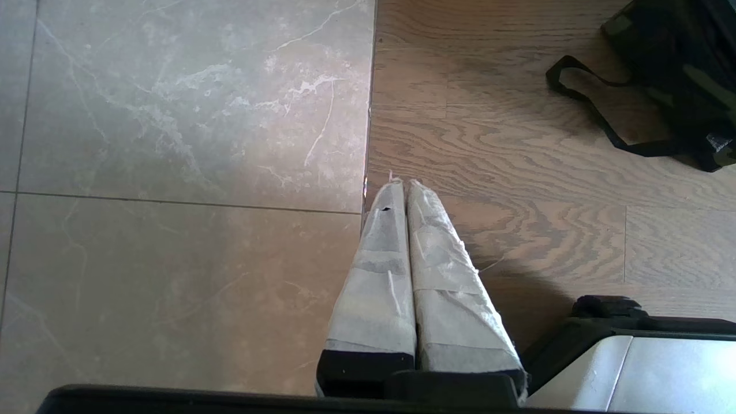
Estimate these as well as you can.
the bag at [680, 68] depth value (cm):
53
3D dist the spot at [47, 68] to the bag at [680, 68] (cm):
102
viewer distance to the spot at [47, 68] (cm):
67
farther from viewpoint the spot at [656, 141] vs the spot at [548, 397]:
spot at [656, 141]
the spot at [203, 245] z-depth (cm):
63
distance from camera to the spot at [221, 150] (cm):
64
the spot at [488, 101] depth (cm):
64
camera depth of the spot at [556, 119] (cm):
63
